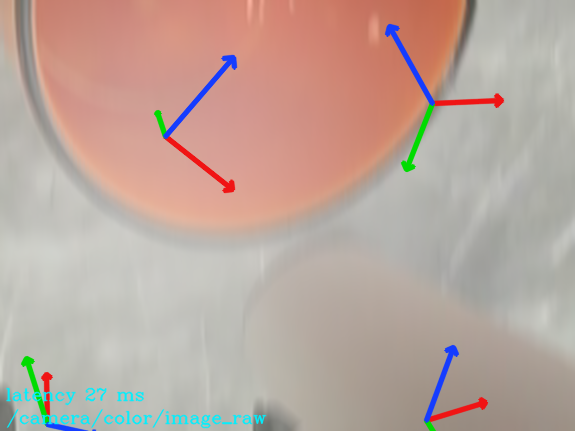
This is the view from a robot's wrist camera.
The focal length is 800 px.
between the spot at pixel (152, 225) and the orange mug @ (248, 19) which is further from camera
The orange mug @ (248, 19)
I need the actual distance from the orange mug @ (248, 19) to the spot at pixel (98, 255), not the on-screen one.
~3.2 in
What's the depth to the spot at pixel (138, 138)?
~7.7 in
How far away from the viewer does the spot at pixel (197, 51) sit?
~8.9 in
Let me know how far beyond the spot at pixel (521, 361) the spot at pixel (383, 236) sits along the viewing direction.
~3.7 in
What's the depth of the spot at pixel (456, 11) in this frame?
~6.5 in
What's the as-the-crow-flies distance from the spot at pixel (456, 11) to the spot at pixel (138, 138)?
~3.0 in
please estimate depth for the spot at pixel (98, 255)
~9.6 in
